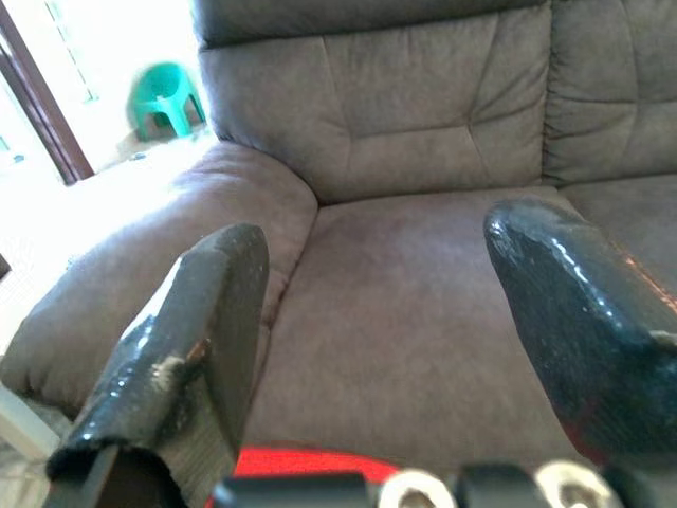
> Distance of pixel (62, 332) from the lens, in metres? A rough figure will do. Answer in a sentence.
The depth is 0.45 m.
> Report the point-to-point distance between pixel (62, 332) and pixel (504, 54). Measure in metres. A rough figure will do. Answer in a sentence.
It's about 0.82 m.
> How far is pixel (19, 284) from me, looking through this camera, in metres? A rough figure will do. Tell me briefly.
Roughly 1.04 m from the viewpoint.
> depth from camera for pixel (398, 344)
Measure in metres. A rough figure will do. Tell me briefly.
0.52 m.
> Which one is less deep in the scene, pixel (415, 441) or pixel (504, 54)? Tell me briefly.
Should be pixel (415, 441).
